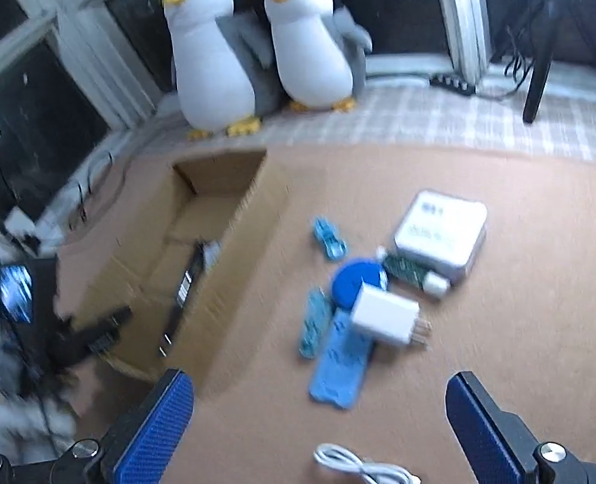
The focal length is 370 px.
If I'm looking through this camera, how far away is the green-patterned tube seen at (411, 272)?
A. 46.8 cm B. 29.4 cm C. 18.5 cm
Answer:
B
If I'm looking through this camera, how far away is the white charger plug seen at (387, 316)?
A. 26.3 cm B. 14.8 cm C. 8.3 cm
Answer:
A
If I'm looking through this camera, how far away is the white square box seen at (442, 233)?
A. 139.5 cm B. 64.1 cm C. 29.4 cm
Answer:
C
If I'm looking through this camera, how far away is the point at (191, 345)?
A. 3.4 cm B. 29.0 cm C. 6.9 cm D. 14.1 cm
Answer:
B
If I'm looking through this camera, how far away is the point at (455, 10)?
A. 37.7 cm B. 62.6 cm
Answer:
A
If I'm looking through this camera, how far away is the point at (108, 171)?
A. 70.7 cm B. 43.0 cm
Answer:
A
